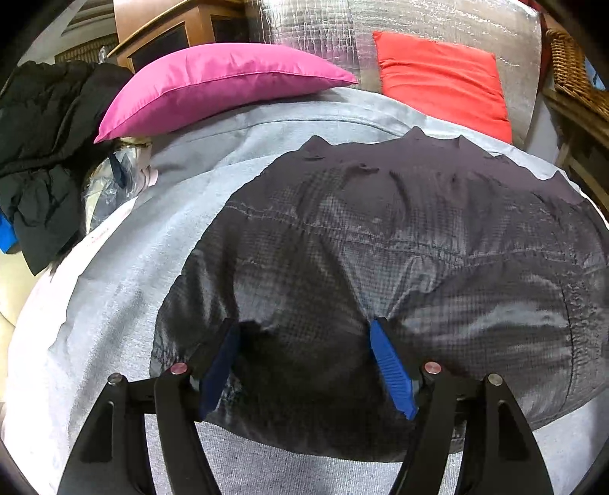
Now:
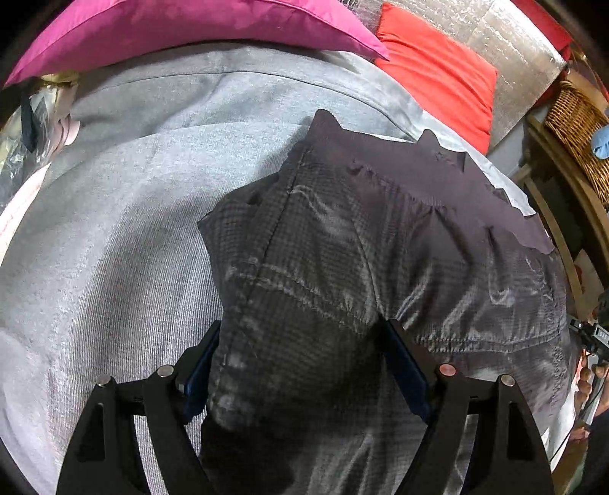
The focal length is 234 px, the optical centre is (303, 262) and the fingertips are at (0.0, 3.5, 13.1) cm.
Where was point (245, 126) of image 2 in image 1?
[265, 159]
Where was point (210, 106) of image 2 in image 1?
[242, 150]
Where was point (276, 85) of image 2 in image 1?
[283, 128]
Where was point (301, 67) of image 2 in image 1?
[299, 110]
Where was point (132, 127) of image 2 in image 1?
[196, 172]
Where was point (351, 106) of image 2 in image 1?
[341, 127]
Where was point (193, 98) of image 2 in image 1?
[233, 147]
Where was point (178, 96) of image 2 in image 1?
[222, 147]
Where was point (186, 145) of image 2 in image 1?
[228, 175]
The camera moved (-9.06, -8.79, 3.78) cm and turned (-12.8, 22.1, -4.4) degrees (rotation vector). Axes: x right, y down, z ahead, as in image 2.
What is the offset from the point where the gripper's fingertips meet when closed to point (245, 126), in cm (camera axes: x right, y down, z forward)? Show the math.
In image 1: (265, 159)
Lens distortion: large, but it has little effect on this depth
Without the rotation = (265, 159) rotated by (12.8, -22.1, 4.4) degrees = (159, 55)
Disparity in x = 159 - 245 = -86 px
Pixels from centre = 159 - 303 = -144 px
Depth = (focal length * move right - pixels from centre * move ahead) / disparity = (234 * (-9.06) - (-144) * 3.78) / (-86) = (-2120.04 - (-544.32)) / (-86) = -1575.72 / (-86) = 18.3 cm
Right of the camera: about -5.4 cm
Down from the camera: about -12.4 cm
Offset = (right, down, depth) - fingertips = (-5.4, -12.4, 18.3) - (0.0, 3.5, 13.1) = (-5.4, -15.9, 5.2) cm
Between the fingers? no
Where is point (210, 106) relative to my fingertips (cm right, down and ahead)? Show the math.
In image 1: (242, 150)
Lens distortion: too large to triangulate
Estimated depth: about 18.5 cm
Right of the camera: about -9.4 cm
Down from the camera: about -15.8 cm
Offset = (right, down, depth) - fingertips = (-9.4, -15.8, 18.5) - (0.0, 3.5, 13.1) = (-9.4, -19.3, 5.4) cm
Between the fingers? no
